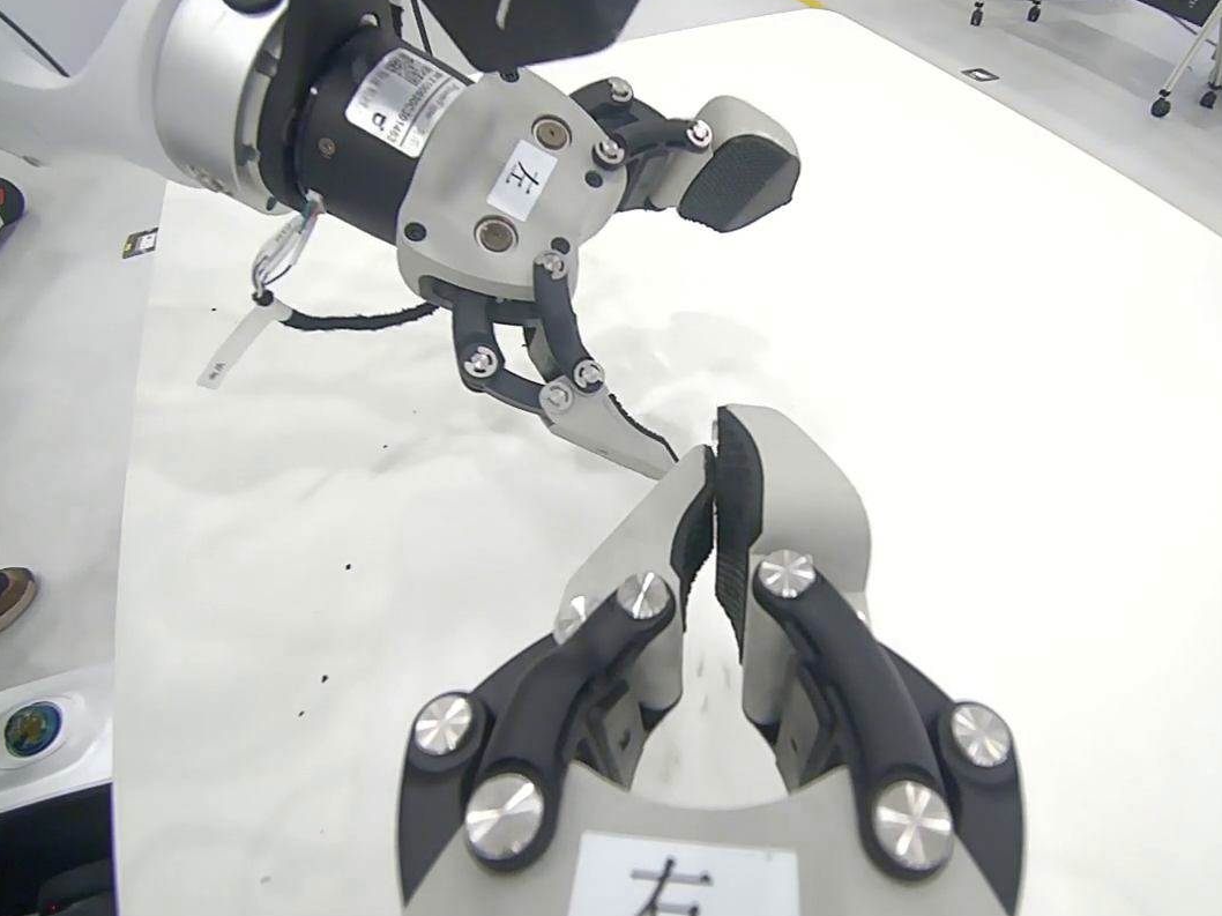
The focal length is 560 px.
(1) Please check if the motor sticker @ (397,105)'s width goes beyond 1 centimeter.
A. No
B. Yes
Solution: B
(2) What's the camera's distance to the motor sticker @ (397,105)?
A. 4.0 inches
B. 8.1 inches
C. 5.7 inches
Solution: C
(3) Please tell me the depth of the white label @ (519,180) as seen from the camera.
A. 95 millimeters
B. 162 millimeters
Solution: B
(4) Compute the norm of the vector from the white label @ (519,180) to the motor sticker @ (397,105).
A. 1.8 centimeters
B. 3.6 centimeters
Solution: B
